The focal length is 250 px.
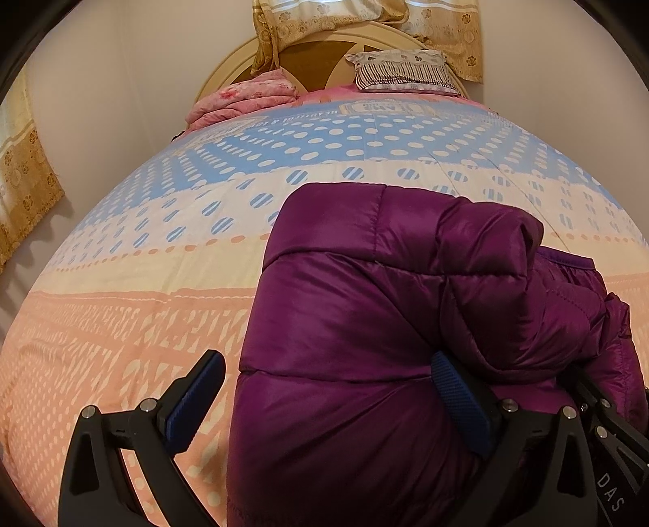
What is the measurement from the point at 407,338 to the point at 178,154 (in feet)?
2.880

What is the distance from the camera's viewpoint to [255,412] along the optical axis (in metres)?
0.076

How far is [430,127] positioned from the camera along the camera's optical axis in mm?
456

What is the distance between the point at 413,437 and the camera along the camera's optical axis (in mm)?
70

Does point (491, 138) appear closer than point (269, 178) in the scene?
No

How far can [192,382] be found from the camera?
7.7 centimetres

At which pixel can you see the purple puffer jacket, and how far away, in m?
[365,324], 0.090 m

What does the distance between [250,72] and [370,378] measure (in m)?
1.792

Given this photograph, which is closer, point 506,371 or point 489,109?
point 506,371

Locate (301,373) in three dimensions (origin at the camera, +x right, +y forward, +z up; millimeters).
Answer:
(-9, 84, -33)

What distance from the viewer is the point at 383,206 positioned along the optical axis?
9.7 centimetres

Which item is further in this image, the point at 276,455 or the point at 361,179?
the point at 361,179

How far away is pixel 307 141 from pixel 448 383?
47.8 cm

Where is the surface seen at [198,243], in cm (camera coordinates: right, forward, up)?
(-14.4, 25.1, 4.0)

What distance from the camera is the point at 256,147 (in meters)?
0.463

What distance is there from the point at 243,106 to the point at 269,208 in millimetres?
1053

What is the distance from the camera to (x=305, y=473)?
0.203ft

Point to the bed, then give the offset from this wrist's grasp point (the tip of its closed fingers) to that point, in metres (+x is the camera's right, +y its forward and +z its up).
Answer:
[122, 324], offset (-0.206, 0.055, -0.011)

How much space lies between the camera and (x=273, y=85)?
0.934 meters
